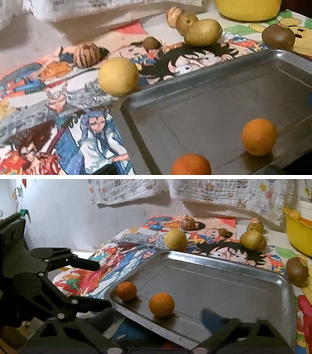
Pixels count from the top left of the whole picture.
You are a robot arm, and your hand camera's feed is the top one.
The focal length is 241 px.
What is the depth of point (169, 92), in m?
0.330
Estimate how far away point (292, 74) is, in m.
0.349
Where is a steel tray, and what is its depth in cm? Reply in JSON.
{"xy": [253, 75], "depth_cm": 35.5}
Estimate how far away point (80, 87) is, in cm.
36.1
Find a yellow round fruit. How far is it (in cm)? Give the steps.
Position in the image: (118, 76)
Opposite edges: (97, 81), (139, 72)
Size in the image = √((139 - 97)² + (81 - 72)²) = 43 px
Real size ≈ 5.8 cm
Depth = focal length · real size / size in the image = 241 · 5.8 / 43 = 32.5 cm
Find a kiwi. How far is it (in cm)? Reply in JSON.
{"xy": [278, 35], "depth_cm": 40.7}
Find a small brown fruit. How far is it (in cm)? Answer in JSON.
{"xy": [151, 43], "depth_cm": 45.7}
